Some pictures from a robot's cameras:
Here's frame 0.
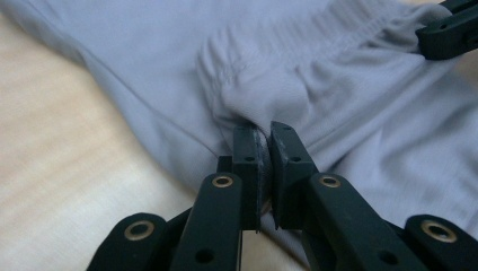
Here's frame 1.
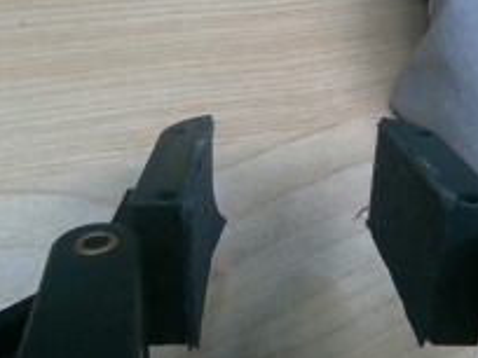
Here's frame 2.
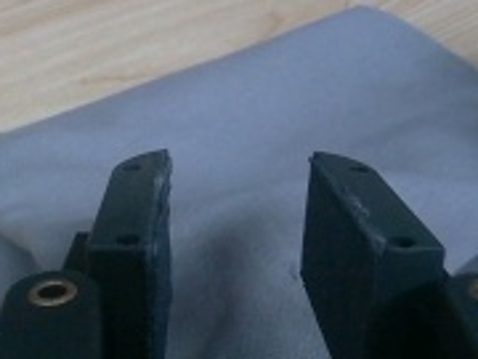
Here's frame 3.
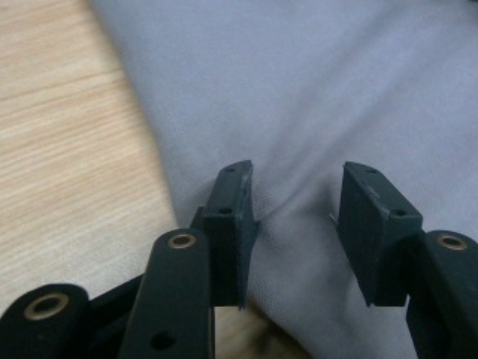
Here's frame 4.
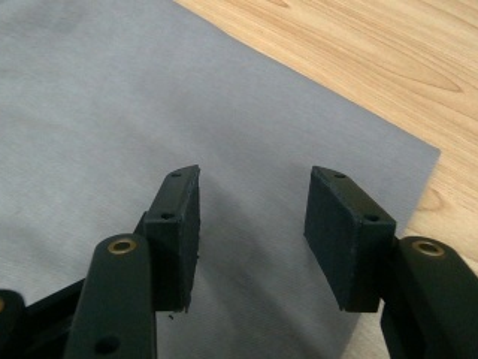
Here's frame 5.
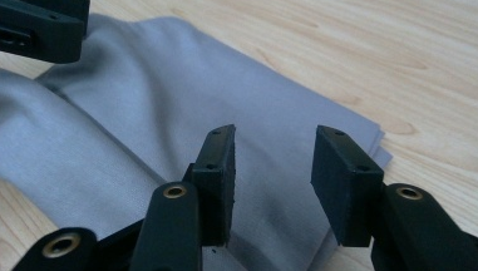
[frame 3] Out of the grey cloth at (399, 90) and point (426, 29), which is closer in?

The grey cloth at (399, 90).

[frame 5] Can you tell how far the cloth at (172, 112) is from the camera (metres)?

Approximately 0.185 m.

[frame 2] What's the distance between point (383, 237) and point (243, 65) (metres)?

Approximately 0.153 m.

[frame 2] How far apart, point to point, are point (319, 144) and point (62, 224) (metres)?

Approximately 0.099 m.

